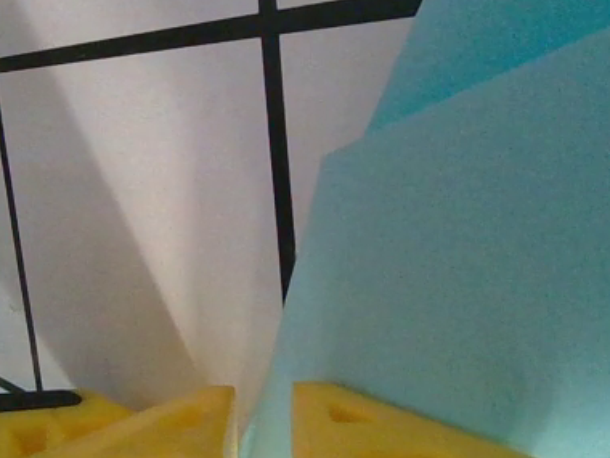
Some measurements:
**Question:** the depth at point column 596, row 402?
**Answer:** 0.066 metres

**Question:** Which is farther from the spot the photo was taken from, point column 543, row 457 or point column 228, row 200?
**Answer:** Point column 228, row 200

**Question:** Please tell me the depth of point column 177, row 381 as seen from the camera.
**Answer:** 0.143 metres

